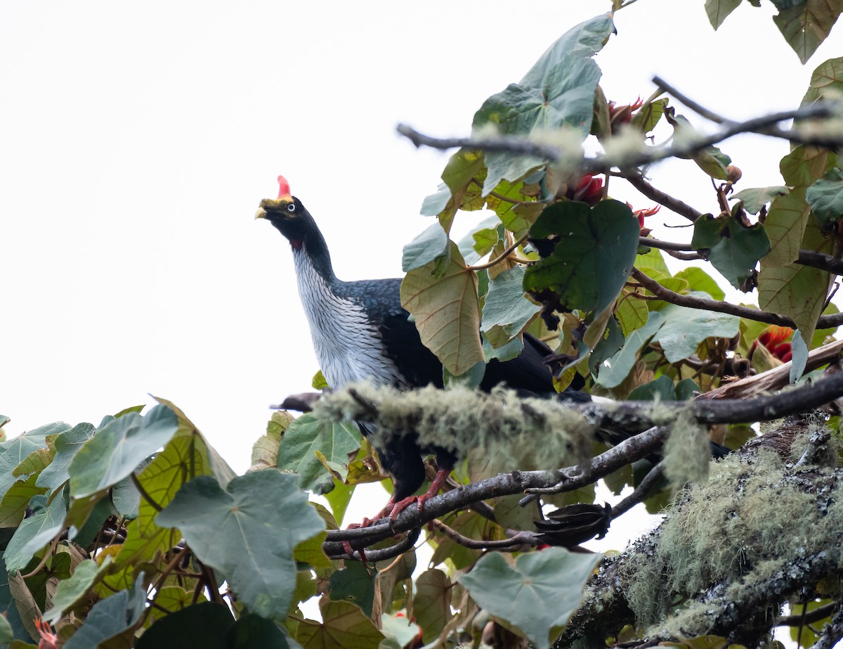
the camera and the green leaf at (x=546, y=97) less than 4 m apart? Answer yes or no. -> Yes.
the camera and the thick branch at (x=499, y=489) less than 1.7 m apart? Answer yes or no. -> No.
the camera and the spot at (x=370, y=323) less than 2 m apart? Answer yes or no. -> No.
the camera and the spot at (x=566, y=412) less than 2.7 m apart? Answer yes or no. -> Yes.
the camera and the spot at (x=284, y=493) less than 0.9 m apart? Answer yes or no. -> No.
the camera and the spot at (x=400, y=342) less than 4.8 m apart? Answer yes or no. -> Yes.
